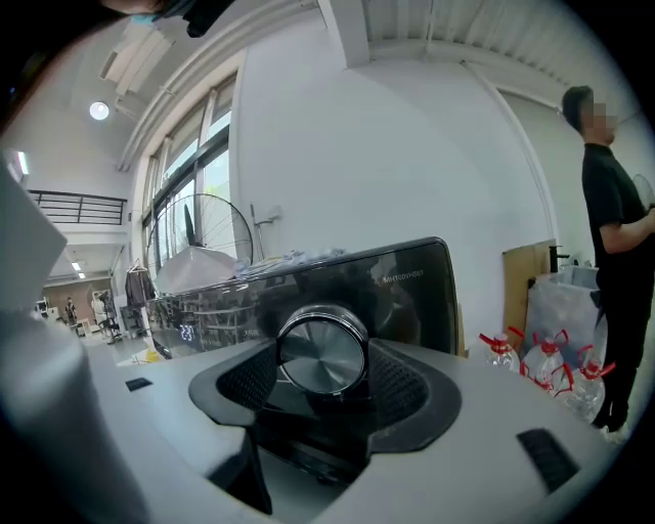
Depth of the dial seen at (321, 348) from the viewer? 0.088 m
Depth of the surface at (380, 243) from the viewer? 0.791 m
Depth of the surface at (323, 246) from the viewer? 0.865 m
Depth of the surface at (376, 199) from the viewer? 0.779 m
Depth of the surface at (260, 181) from the viewer? 0.937 m
Depth of the surface at (407, 270) from the viewer? 0.098 m
Between the surface at (243, 293) and the surface at (434, 267), which is nearer the lens? the surface at (434, 267)
